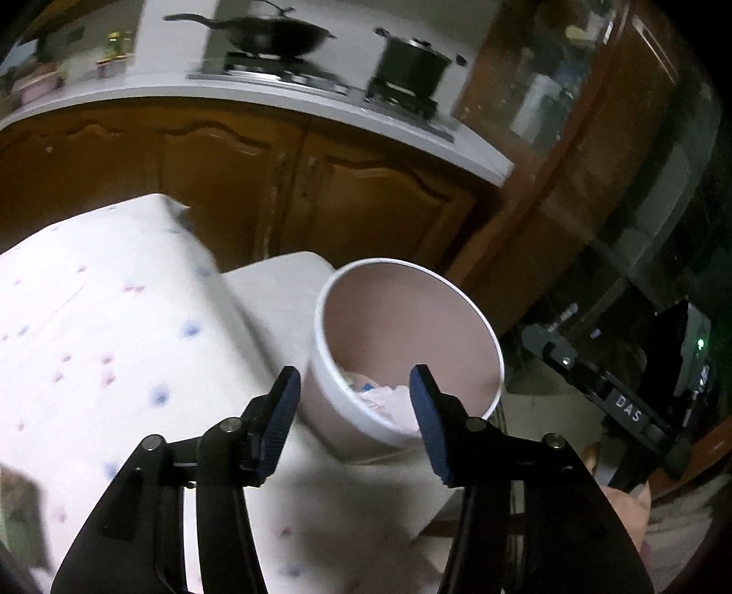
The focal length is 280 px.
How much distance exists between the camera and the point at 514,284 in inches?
26.47

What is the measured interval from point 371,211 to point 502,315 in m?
0.48

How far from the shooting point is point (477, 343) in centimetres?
30.3

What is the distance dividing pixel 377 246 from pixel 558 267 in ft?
1.68

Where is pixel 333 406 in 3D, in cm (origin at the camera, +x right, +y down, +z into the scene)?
(-1.5, 8.5, 21.6)

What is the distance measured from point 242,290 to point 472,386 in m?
0.43

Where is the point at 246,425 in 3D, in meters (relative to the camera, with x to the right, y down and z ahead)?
(-0.032, 0.038, 0.075)

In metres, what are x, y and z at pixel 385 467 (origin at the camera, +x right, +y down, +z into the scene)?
(0.050, 0.256, 0.376)

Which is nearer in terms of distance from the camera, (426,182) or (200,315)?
(200,315)

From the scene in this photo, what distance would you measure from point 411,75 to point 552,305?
0.97 meters

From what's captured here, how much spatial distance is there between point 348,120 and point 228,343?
0.51m

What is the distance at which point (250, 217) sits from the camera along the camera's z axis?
69.9 centimetres

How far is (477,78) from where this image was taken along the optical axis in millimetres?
744

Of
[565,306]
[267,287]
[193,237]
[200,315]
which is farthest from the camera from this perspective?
[565,306]

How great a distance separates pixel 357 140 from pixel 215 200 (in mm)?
400

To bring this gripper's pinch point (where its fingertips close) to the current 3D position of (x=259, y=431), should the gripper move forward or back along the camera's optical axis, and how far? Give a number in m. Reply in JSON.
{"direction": "back", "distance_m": 0.056}

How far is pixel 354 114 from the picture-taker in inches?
19.21

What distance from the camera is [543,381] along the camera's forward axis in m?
1.25

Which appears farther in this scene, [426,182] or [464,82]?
[464,82]

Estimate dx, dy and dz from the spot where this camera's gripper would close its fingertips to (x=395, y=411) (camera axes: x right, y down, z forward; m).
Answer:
(0.053, 0.100, 0.193)

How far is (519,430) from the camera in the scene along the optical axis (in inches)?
41.08

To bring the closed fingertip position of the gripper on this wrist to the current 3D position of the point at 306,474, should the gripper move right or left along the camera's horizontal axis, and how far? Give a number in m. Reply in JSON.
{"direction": "left", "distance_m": 0.032}

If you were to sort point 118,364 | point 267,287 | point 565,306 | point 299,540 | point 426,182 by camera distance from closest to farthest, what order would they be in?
point 299,540 < point 118,364 < point 267,287 < point 426,182 < point 565,306

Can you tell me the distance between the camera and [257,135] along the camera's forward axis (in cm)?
53.4

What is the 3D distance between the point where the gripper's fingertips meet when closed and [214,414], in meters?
0.12

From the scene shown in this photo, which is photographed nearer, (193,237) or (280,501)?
(280,501)

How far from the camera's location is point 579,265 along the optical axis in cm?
78.1
